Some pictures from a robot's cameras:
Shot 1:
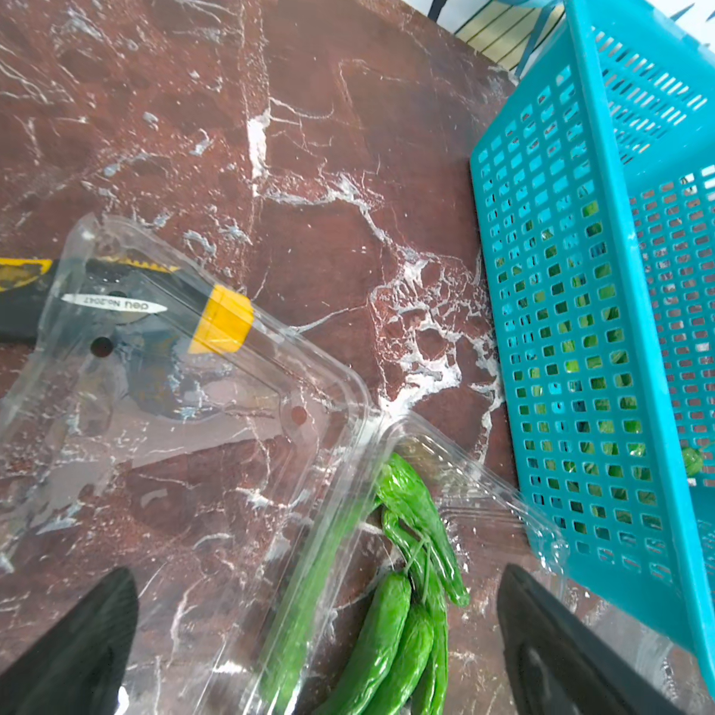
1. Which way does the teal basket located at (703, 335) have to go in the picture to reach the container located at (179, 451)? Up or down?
down
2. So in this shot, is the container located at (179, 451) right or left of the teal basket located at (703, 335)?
left
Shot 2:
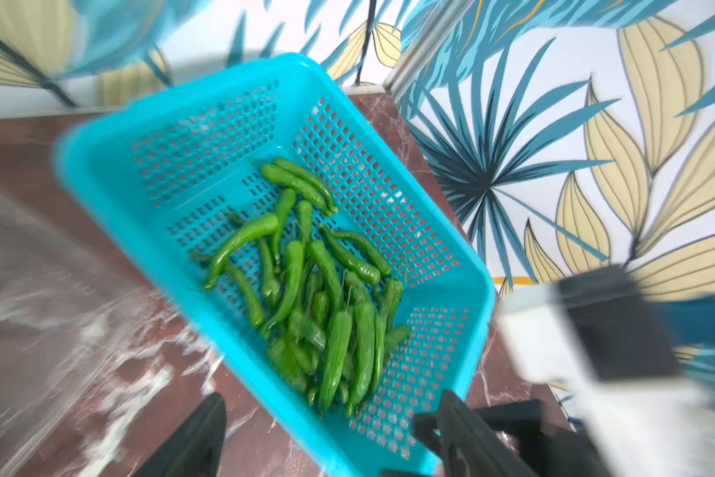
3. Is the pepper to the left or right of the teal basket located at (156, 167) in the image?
right
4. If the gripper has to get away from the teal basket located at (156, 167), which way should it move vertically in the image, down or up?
down
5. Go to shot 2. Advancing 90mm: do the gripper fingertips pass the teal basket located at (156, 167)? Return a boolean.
false
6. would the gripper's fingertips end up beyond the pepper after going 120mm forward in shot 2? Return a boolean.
false
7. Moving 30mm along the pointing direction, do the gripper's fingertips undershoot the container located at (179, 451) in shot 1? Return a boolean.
true
